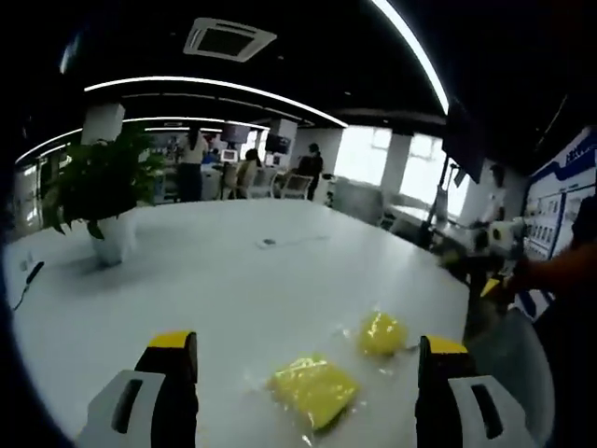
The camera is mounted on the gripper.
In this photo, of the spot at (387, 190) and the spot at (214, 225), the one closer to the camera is the spot at (214, 225).
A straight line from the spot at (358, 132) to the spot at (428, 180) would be 249 cm long.
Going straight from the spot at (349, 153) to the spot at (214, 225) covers 557 cm.
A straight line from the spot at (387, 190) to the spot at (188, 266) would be 516 cm long.
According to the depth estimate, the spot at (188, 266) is 40 cm from the camera.
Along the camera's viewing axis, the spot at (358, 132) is 501 cm out.
